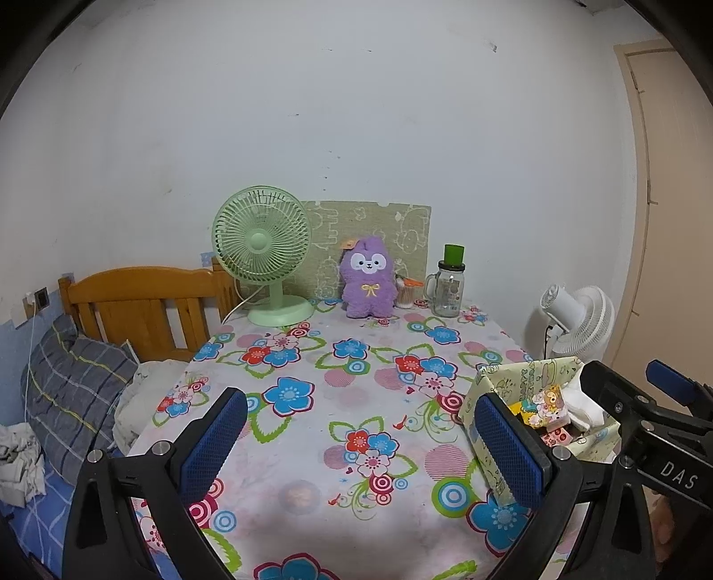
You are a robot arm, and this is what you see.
1. Suppose the frame gets spun around a half turn. Would the green desk fan then be to the right or left of the green lid?
Right.
2. Would pushing the green lid to the left, as seen from the camera, move it toward the green desk fan?
Yes.
